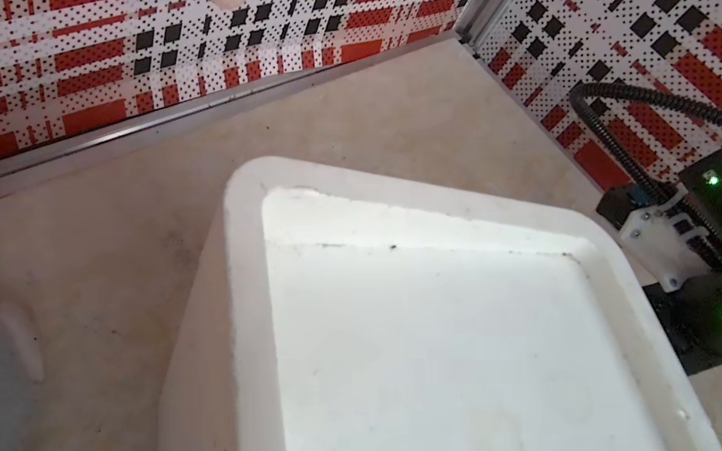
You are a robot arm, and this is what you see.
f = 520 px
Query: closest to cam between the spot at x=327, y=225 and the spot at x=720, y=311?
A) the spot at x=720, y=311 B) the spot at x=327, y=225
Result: B) the spot at x=327, y=225
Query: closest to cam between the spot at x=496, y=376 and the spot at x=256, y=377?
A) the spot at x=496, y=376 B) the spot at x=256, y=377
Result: B) the spot at x=256, y=377
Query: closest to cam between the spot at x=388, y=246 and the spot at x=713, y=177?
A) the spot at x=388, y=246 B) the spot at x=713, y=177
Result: A) the spot at x=388, y=246
